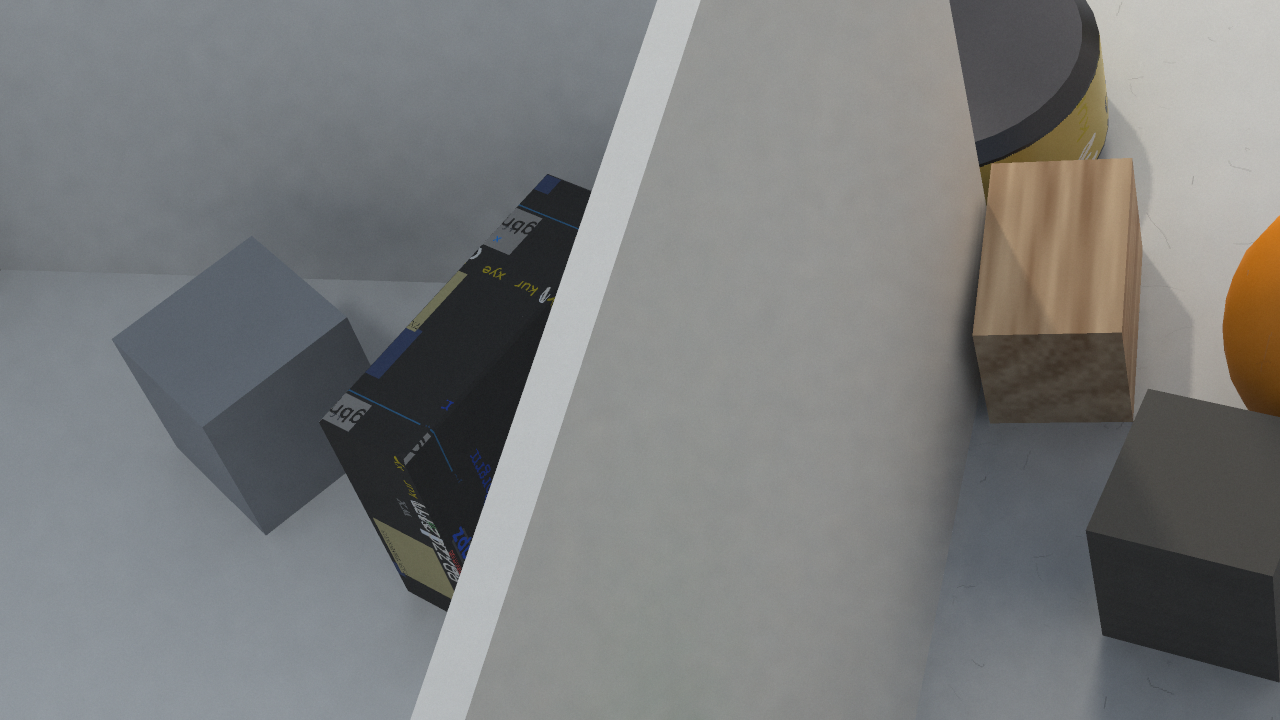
[request] What's the camera depth reading for the block at <1059, 292>, in cm? A rough figure will do.
[reply] 56 centimetres
[request] I need to know: is the cube at <248, 379> over 30 centimetres from the camera? Reply YES or NO.
[reply] YES
[request] For this image, determine the depth of the surface at <975, 391>. Answer in cm. A rough figure will do.
[reply] 59 centimetres
[request] How far into the scene is the surface at <1027, 297>, counting from the camera, in cm? A rough figure will do.
[reply] 56 centimetres
[request] So how far away from us is the surface at <962, 385> in this picture, in cm? A rough figure will do.
[reply] 57 centimetres
[request] Please report the distance between the lens and the surface at <426, 529>. Answer in cm. A rough figure will do.
[reply] 55 centimetres
